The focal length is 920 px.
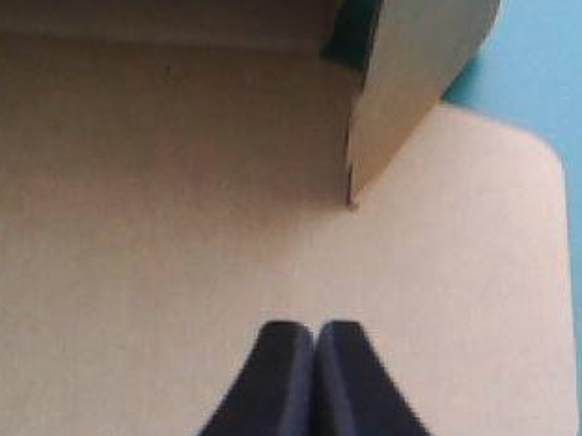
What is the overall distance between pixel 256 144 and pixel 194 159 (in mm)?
24

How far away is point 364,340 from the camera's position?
0.112m

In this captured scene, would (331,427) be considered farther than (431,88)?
No

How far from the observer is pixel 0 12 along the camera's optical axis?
1.238 ft

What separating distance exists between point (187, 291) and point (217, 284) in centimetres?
1.1

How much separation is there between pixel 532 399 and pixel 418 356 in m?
0.041

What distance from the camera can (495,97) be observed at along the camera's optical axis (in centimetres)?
36.8

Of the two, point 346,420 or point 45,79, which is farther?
point 45,79

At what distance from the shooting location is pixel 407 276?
1.107 ft

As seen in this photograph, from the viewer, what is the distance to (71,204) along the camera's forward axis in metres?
0.346

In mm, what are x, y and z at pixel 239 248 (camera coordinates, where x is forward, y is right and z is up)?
(340, -19, -11)

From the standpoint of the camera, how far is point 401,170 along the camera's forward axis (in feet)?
1.161

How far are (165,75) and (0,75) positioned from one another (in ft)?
0.212

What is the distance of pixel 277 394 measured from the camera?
0.099 m

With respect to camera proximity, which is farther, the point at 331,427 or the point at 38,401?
the point at 38,401

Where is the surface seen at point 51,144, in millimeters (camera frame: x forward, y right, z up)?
(355, -92, 28)

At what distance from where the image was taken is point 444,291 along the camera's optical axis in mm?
335

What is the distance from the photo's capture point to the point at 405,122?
0.338 m

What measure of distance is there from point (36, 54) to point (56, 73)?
0.013 metres

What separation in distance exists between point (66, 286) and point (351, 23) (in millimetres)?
156

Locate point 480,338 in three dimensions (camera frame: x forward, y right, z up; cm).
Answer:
(32.9, 6.7, -4.2)
